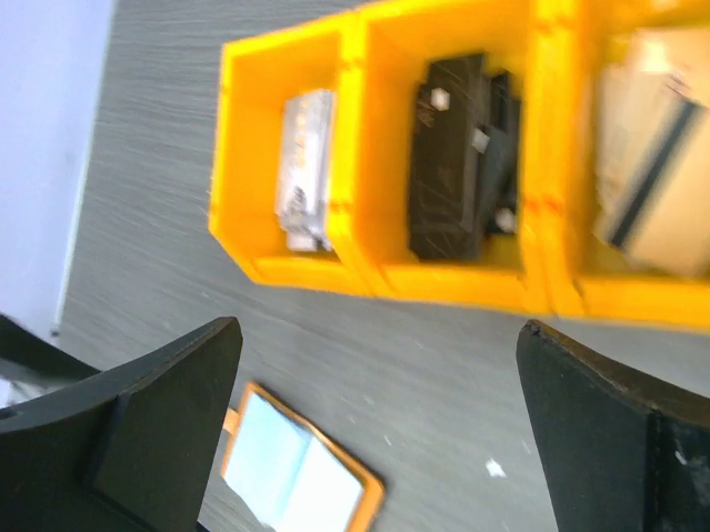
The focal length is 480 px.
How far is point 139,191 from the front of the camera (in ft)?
1.841

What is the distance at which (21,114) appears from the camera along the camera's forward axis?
2.096 ft

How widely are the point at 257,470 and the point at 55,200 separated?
50.8 centimetres

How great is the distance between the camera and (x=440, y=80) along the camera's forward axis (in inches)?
12.49

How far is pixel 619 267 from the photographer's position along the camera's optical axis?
0.853 feet

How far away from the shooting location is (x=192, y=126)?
0.509m

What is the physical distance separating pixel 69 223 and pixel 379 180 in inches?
23.38

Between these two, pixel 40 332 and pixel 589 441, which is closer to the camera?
pixel 589 441

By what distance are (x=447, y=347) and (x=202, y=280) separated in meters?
0.269

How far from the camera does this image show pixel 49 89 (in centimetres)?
65.4

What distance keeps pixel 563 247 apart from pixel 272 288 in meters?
0.271

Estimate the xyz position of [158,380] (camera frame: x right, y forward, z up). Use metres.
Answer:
(-0.039, 0.098, -0.023)

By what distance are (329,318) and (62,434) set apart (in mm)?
324

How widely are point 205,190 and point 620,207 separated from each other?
0.381 metres

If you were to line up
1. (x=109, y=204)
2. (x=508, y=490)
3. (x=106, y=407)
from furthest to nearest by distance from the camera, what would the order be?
(x=109, y=204) > (x=508, y=490) > (x=106, y=407)

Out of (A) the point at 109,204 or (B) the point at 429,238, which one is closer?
(B) the point at 429,238

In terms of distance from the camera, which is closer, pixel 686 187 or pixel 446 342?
pixel 686 187

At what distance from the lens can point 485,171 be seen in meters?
0.292

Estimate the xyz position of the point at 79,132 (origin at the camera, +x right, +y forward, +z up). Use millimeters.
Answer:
(-384, 696, 187)

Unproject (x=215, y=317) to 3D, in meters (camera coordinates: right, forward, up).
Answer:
(-0.135, 0.475, -0.050)

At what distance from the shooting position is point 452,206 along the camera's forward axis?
0.307 meters

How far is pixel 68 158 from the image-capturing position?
2.283 ft

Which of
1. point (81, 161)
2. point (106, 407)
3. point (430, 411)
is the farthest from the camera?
point (81, 161)
